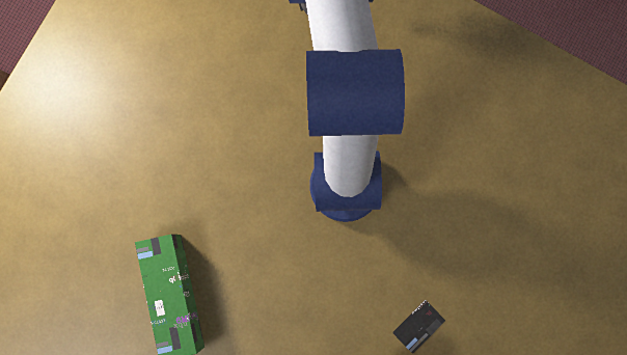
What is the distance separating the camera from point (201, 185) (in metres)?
1.183

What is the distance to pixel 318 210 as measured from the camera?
1.055 m

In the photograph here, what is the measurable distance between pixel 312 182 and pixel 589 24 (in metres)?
1.461

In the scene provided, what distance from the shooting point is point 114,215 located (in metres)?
1.181

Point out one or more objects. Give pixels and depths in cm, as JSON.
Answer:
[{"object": "box", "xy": [169, 297], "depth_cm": 109.2}, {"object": "card", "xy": [418, 326], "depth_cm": 114.6}]

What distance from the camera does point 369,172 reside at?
0.955 meters

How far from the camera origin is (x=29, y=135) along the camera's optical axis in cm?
120.0

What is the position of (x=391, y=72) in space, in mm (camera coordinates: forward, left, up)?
(702, -87, 116)

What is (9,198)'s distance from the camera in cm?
118.8

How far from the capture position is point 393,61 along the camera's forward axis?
709 mm

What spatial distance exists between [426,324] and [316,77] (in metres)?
0.616

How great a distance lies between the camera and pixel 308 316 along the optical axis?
3.784 ft

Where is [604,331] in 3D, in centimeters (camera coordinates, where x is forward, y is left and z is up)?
(113.7, -53.9, -28.5)
